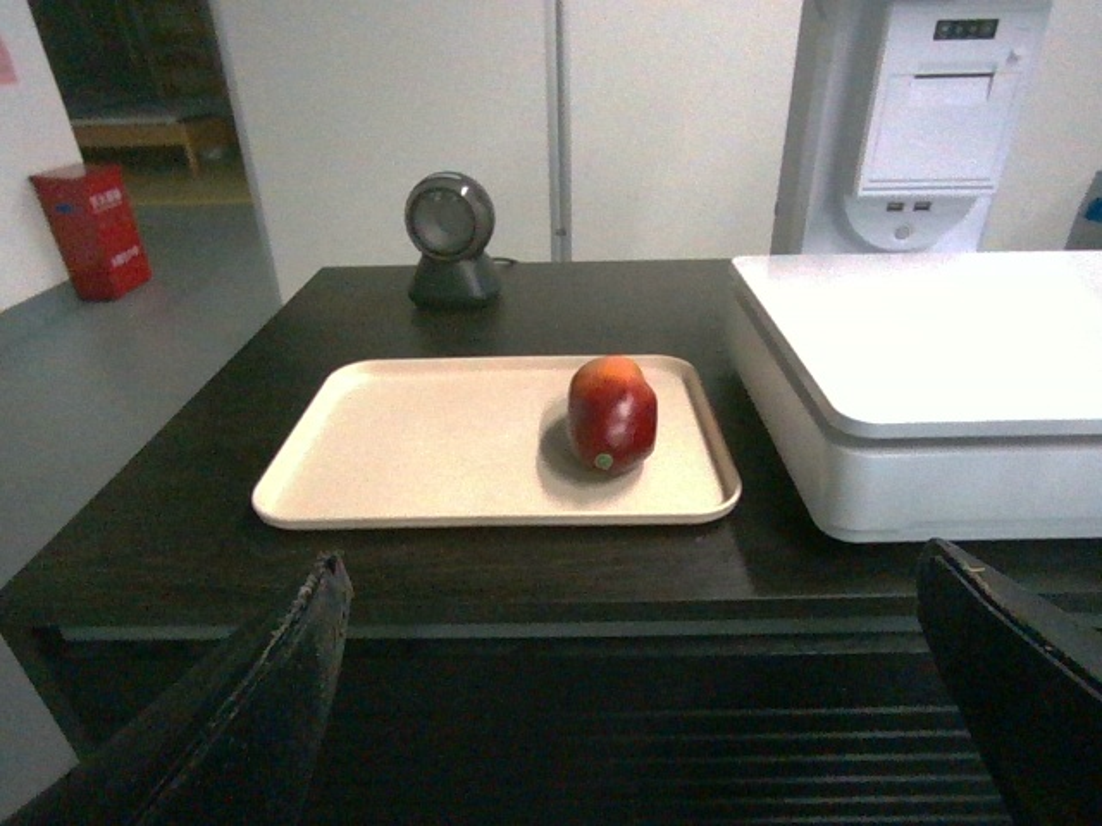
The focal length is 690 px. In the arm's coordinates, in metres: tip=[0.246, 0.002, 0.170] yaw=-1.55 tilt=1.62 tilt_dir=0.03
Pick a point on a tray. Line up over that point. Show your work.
Tray: pixel (433, 448)
Where the gripper would land: below the image
Error right in the image: about -0.106 m
Error up in the image: about 0.346 m
Image right, in the arm's axes = (cos(yaw), sin(yaw)) = (cos(-1.55), sin(-1.55)) = (0.021, -1.000)
Image up, in the arm's axes = (-sin(yaw), cos(yaw)) = (1.000, 0.021)
Move = error right * image right + error up * image up = -0.106 * (0.021, -1.000) + 0.346 * (1.000, 0.021) = (0.344, 0.113) m
Goal = tip + move = (0.246, 0.002) + (0.344, 0.113) = (0.590, 0.115) m
Distance to move = sqrt(0.344^2 + 0.113^2) = 0.362 m
Lined up before the move (within 0.02 m)? 0.362 >= 0.02, so no
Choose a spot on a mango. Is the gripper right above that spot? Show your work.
Mango: pixel (612, 415)
Where the gripper would land: below the image
Error right in the image: about 0.017 m
Error up in the image: about 0.303 m
Image right, in the arm's axes = (cos(yaw), sin(yaw)) = (cos(-1.55), sin(-1.55)) = (0.021, -1.000)
Image up, in the arm's axes = (-sin(yaw), cos(yaw)) = (1.000, 0.021)
Move = error right * image right + error up * image up = 0.017 * (0.021, -1.000) + 0.303 * (1.000, 0.021) = (0.303, -0.011) m
Goal = tip + move = (0.246, 0.002) + (0.303, -0.011) = (0.549, -0.009) m
Distance to move = sqrt(0.303^2 + (-0.011)^2) = 0.303 m
Lined up (within 0.02 m)? 0.303 >= 0.02, so no
